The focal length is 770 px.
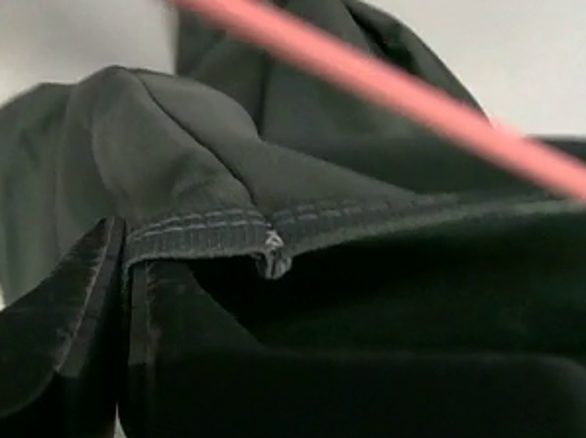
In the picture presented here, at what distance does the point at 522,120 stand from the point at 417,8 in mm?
105

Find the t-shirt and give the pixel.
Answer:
(380,205)

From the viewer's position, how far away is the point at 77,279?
0.349ft

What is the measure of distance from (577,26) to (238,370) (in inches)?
22.74

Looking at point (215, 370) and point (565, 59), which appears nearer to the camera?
point (215, 370)

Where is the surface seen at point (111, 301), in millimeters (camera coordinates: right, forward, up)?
(-24, 100, -11)

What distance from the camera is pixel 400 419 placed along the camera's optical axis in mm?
35

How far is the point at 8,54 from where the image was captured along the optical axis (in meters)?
0.327

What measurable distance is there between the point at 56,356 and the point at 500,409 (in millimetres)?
56

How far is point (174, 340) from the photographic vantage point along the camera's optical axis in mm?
86

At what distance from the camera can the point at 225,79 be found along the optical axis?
1.215 ft

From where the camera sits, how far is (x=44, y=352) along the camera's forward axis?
8.1cm

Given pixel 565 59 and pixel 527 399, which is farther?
pixel 565 59

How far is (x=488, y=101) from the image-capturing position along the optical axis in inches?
19.85

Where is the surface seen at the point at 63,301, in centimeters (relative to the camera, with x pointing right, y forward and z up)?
(-3.0, 9.8, -1.1)

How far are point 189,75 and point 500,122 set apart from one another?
22.5 centimetres

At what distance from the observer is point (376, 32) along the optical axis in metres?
0.432
